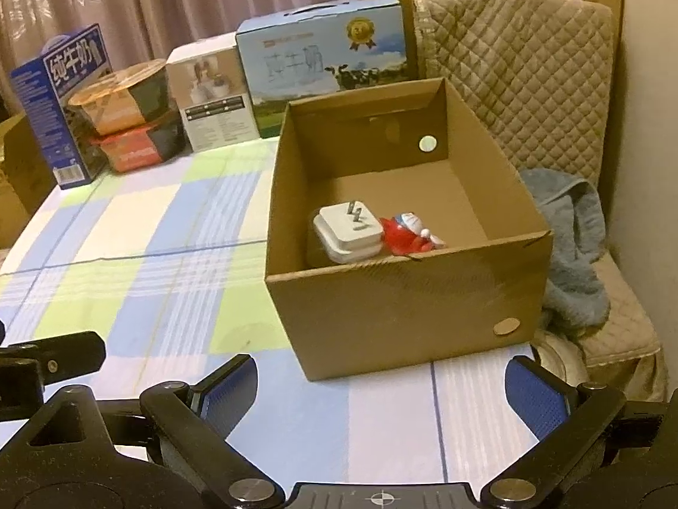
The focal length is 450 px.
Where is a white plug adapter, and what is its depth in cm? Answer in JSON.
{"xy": [347, 233], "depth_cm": 45.6}
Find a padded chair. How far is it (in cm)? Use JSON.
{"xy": [550, 93], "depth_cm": 83.4}
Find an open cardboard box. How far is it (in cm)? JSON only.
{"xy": [401, 313], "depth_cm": 34.3}
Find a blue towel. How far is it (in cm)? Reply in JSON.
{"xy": [577, 248], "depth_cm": 83.4}
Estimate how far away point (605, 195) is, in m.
1.056
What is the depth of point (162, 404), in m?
0.081
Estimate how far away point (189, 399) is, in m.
0.090
